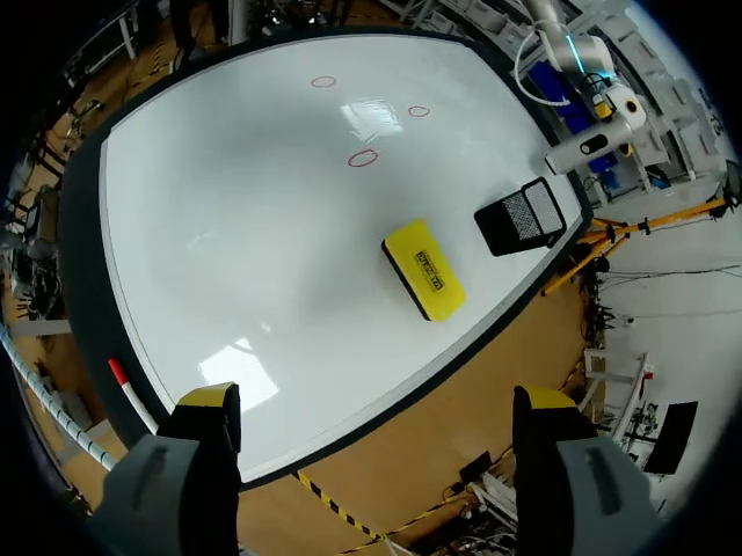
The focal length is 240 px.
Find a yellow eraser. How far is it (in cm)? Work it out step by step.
Position in the image: (413, 251)
Edges: (400, 229), (449, 315)
Size in pixels = sqrt((449 - 400)^2 + (315 - 229)^2) = 99 px
Real size: about 10.8 cm
Depth = focal length * real size / size in pixels = 240 * 10.8 / 99 = 26.2 cm
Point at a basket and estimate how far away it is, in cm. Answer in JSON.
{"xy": [524, 220], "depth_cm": 24.8}
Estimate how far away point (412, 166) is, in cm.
29.5
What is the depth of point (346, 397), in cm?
24.6
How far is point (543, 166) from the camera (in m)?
0.406
